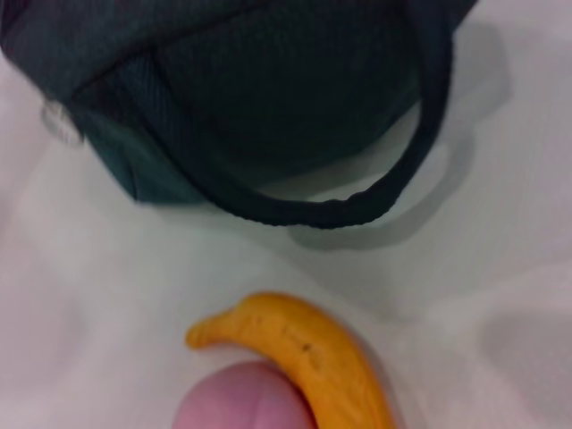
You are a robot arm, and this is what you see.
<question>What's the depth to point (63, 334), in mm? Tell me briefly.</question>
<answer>Somewhere near 340 mm.</answer>
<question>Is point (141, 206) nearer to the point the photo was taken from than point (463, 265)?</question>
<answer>nope</answer>
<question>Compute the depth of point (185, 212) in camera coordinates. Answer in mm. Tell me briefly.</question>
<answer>About 373 mm from the camera.</answer>
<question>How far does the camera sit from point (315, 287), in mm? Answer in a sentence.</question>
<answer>The camera is 320 mm from point (315, 287).</answer>
